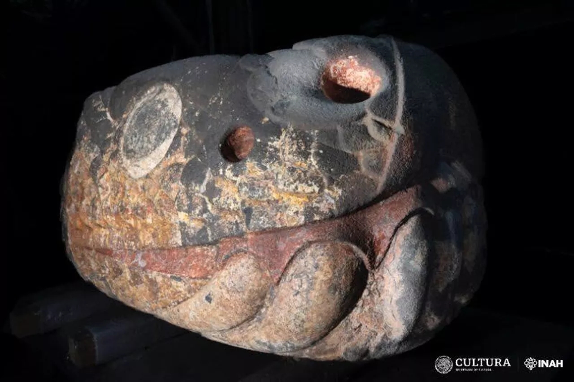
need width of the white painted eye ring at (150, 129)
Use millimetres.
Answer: 188
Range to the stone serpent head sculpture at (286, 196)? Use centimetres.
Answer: 312.6
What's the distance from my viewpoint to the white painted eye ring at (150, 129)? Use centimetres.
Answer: 346.3
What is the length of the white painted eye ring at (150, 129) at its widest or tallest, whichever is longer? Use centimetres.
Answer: 36.6
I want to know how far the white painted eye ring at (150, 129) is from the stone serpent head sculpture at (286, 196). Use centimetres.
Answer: 65.4
